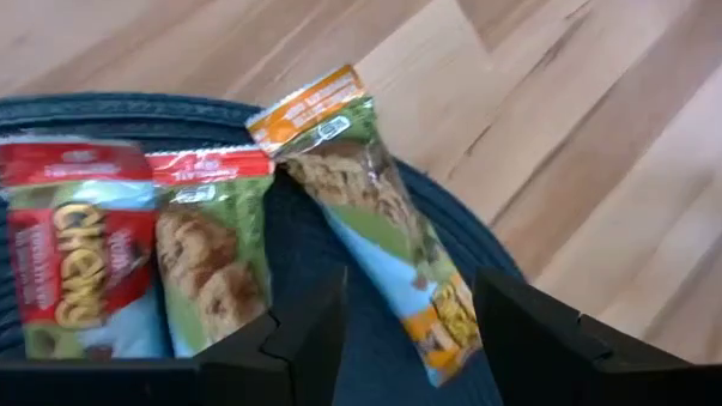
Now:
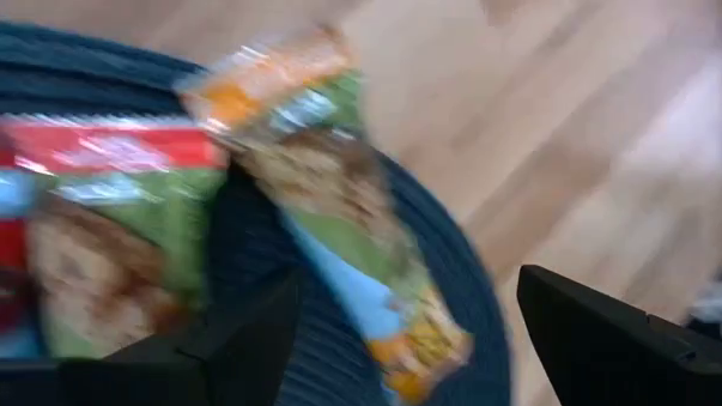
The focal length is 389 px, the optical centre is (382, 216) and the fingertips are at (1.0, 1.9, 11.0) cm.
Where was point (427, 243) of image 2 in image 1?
[451, 235]
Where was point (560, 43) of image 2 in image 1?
[554, 57]
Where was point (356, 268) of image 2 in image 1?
[385, 252]
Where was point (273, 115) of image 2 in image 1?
[311, 135]
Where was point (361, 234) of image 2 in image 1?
[390, 226]
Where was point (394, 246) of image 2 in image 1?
[420, 236]
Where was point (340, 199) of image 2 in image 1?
[368, 195]
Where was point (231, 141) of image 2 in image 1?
[282, 157]
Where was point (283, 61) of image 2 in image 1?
[316, 95]
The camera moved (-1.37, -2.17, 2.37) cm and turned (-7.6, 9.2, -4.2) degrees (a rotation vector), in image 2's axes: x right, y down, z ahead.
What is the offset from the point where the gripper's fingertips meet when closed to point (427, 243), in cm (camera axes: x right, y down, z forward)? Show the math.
Match in image 1: (451, 235)
Lens distortion: small
Without the rotation = (451, 235) rotated by (7.6, -9.2, 4.2) degrees = (388, 186)
Disparity in y = 186 - 243 = -57 px
Pixels from centre = 186 - 216 = -30 px
Depth = (focal length × move down - pixels from centre × move ahead) / disparity = (389 × (-2.17) - (-30) × 2.37) / (-57) = (-844.13 - (-71.1)) / (-57) = -773.03 / (-57) = 13.6 cm
Right of the camera = (x - centre x) × depth / focal length = (427 - 382) × 13.6 / 389 = 1.6 cm
Down from the camera = (y - centre y) × depth / focal length = (243 - 216) × 13.6 / 389 = 0.9 cm
Offset = (right, down, depth) - fingertips = (1.6, 0.9, 13.6) - (1.0, 1.9, 11.0) = (0.6, -1.0, 2.6) cm
Would the fingertips close on that exact spot? no
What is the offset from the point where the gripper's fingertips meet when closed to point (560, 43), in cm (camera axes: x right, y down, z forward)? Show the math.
Match in image 1: (554, 57)
Lens distortion: small
Without the rotation = (554, 57) rotated by (7.6, -9.2, 4.2) degrees = (505, 16)
Disparity in x = 505 - 560 = -55 px
Pixels from centre = 505 - 382 = 123 px
Depth = (focal length × move right - pixels from centre × move ahead) / disparity = (389 × (-1.37) - 123 × 2.37) / (-55) = (-532.93 - 291.51) / (-55) = -824.44 / (-55) = 15.0 cm
Right of the camera = (x - centre x) × depth / focal length = (560 - 382) × 15.0 / 389 = 6.9 cm
Down from the camera = (y - centre y) × depth / focal length = (43 - 216) × 15.0 / 389 = -6.7 cm
Offset = (right, down, depth) - fingertips = (6.9, -6.7, 15.0) - (1.0, 1.9, 11.0) = (5.9, -8.6, 4.0) cm
Would the fingertips close on that exact spot? no
